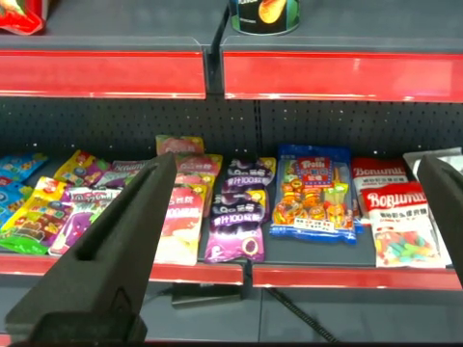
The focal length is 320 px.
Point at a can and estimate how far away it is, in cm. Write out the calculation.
Pixel: (261, 17)
Edges: (231, 17), (299, 17)
Size in the image = 299 − 231 = 68 px
True size ≈ 6.3 cm
Distance = focal length × true size / size in the image = 320 × 6.3 / 68 = 29.6 cm
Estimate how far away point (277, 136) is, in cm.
72.4
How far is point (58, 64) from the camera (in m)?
0.289
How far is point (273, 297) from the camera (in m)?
0.914
